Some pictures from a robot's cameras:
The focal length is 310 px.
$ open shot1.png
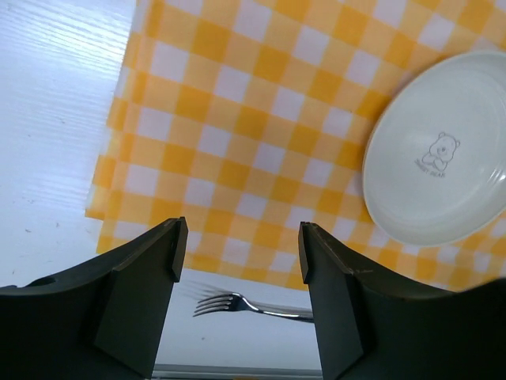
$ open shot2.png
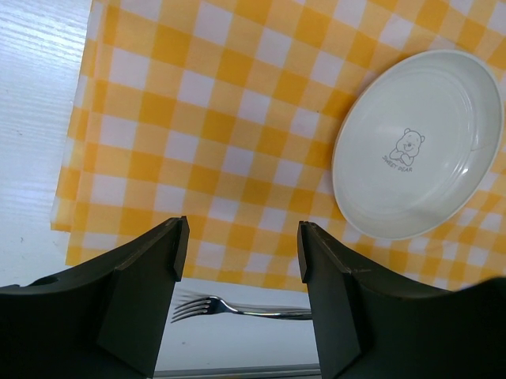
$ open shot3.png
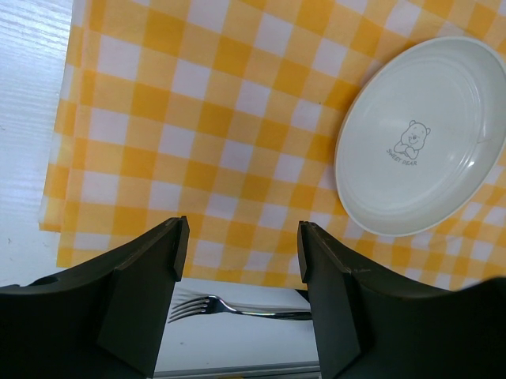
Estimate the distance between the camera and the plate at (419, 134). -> That's 315mm.
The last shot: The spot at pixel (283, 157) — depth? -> It's 285mm away.
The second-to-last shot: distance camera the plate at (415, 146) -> Roughly 331mm from the viewpoint.
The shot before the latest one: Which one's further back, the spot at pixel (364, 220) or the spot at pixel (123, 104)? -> The spot at pixel (364, 220) sits farther back.
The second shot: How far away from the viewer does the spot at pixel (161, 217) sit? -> About 287mm from the camera.
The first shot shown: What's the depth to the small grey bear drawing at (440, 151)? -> That's 319mm.
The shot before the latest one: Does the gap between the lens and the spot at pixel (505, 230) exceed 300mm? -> Yes
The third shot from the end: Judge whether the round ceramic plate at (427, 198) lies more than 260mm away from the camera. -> Yes
